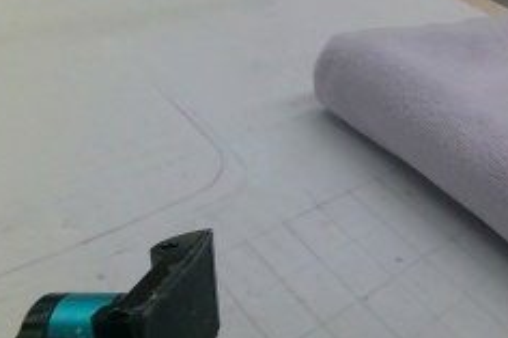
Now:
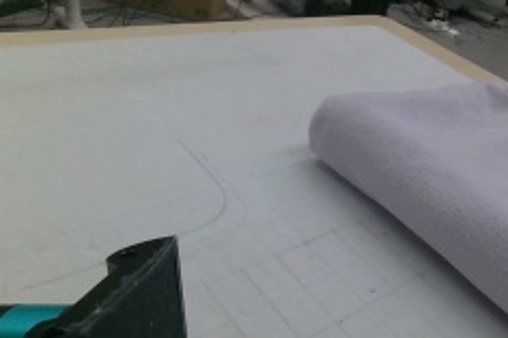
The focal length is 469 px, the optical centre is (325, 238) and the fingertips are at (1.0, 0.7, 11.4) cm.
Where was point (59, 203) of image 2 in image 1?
[27, 174]
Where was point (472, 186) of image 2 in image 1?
out of view
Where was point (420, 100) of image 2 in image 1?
[441, 34]
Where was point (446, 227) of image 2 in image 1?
[481, 182]
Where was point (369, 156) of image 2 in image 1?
[386, 101]
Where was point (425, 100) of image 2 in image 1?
[446, 34]
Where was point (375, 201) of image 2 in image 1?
[395, 155]
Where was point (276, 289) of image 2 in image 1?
[288, 264]
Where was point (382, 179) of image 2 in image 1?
[402, 128]
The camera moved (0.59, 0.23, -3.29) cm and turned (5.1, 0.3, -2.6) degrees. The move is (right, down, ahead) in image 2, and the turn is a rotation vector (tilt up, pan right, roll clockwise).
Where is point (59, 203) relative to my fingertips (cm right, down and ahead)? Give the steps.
In image 1: (27, 174)
Lens distortion: small
Without the rotation = (27, 174) rotated by (-5.1, -0.3, 2.6) degrees = (29, 203)
Disparity in x = 29 - 59 = -30 px
Pixels from centre = 29 - 325 = -296 px
Depth = (focal length × move right - pixels from centre × move ahead) / disparity = (469 × 0.59 - (-296) × (-3.29)) / (-30) = (276.71 - 973.84) / (-30) = -697.13 / (-30) = 23.2 cm
Right of the camera ≈ -13.3 cm
Down from the camera ≈ -1.8 cm
From the fingertips = (right, down, depth) - fingertips = (-13.3, -1.8, 23.2) - (1.0, 0.7, 11.4) = (-14.3, -2.5, 11.8) cm
Between the fingers? no
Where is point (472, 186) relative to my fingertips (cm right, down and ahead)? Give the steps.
In image 1: out of view, so can't triangulate
Depth ≈ 23.9 cm
Right of the camera = (x - centre x) × depth / focal length = (472 - 325) × 23.9 / 469 = 7.5 cm
Down from the camera = (y - centre y) × depth / focal length = (186 - 238) × 23.9 / 469 = -2.6 cm
From the fingertips = (right, down, depth) - fingertips = (7.5, -2.6, 23.9) - (1.0, 0.7, 11.4) = (6.5, -3.3, 12.5) cm
Between the fingers? no
